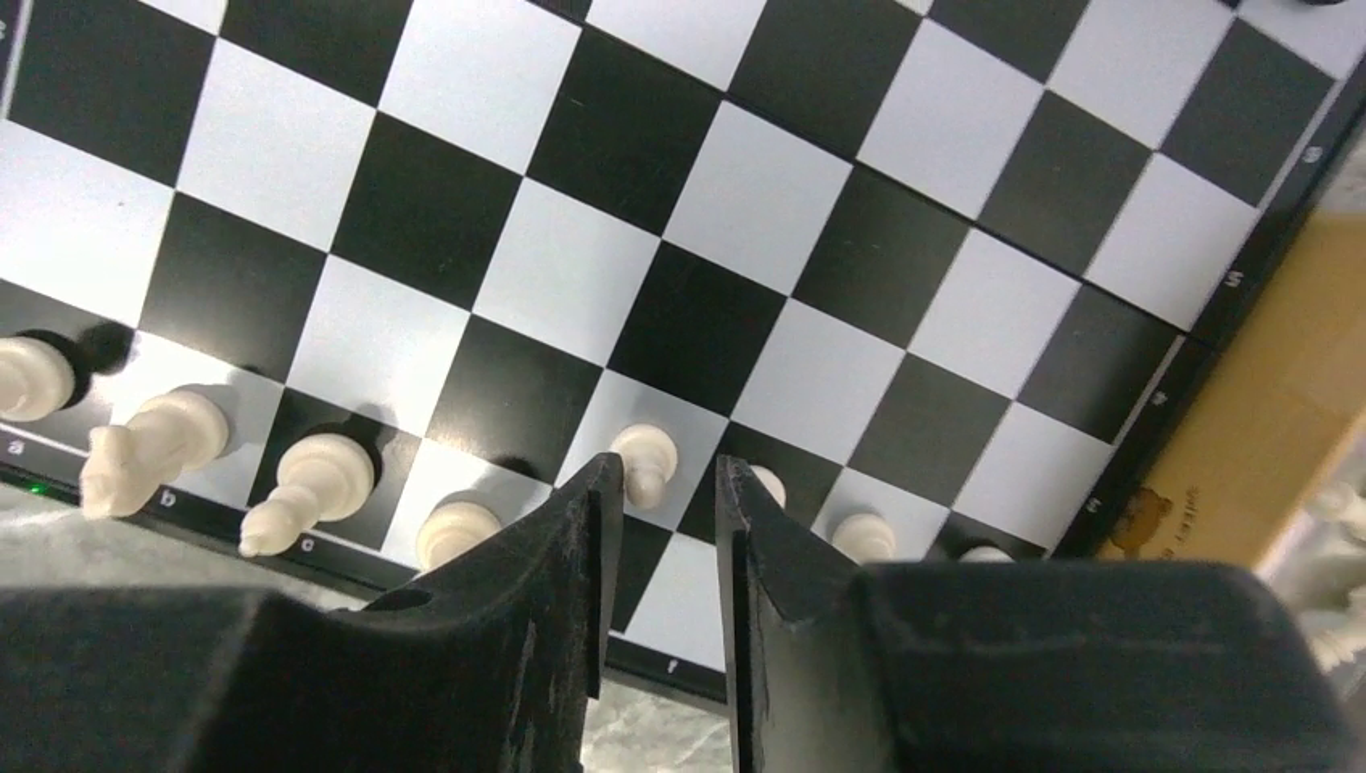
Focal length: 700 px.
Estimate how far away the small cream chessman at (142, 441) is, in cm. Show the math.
Actual size ≈ 1.4 cm
Edge pixels: (131, 419), (164, 483)
Size in the image = √((164 - 131)² + (483 - 419)²) = 72 px
Depth = focal length × actual size / size in the image = 700 × 1.4 / 72 = 13.6 cm
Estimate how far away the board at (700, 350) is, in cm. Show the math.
Actual size ≈ 26.8 cm
Edge pixels: (65, 350), (1218, 350)
Size in the image = 1218 - 65 = 1153 px
Depth = focal length × actual size / size in the image = 700 × 26.8 / 1153 = 16.3 cm
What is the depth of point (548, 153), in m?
0.146
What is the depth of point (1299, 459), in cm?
15.1
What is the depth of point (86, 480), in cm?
12.6
